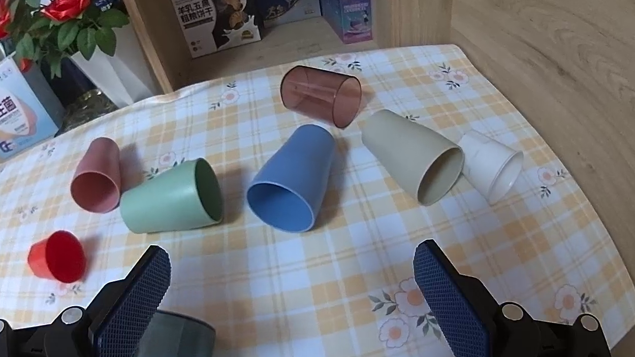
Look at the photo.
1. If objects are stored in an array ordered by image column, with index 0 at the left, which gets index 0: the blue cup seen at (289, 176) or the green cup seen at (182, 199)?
the green cup
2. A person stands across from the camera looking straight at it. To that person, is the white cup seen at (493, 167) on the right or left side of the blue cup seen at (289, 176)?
left
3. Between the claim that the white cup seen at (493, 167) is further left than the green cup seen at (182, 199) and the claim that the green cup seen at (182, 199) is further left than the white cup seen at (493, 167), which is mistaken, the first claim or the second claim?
the first claim
